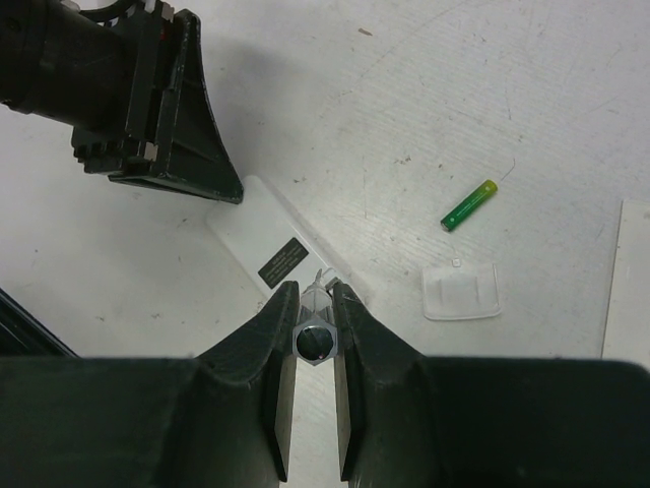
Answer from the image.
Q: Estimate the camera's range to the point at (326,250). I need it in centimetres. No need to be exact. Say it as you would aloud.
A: twenty-nine centimetres
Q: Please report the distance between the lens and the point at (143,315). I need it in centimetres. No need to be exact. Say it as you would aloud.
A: thirty-two centimetres
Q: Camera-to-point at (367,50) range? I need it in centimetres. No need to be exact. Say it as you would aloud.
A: thirty-one centimetres
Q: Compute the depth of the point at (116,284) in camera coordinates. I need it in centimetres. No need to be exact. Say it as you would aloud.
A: thirty-three centimetres
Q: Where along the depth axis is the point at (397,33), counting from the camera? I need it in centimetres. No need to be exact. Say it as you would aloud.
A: thirty-one centimetres
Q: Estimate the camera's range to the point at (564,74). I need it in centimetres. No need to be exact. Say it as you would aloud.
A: twenty-seven centimetres
